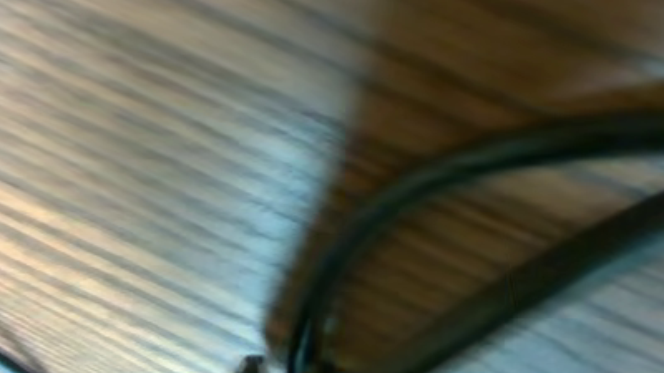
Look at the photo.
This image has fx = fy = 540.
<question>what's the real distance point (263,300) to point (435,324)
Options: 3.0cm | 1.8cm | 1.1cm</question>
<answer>3.0cm</answer>
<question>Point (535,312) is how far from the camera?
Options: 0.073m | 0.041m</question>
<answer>0.073m</answer>
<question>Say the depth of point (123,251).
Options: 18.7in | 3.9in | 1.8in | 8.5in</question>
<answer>3.9in</answer>
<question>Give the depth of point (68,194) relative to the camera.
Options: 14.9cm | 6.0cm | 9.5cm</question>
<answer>9.5cm</answer>
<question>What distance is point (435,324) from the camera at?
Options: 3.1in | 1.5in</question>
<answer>3.1in</answer>
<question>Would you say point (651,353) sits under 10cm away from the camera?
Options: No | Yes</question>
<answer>Yes</answer>
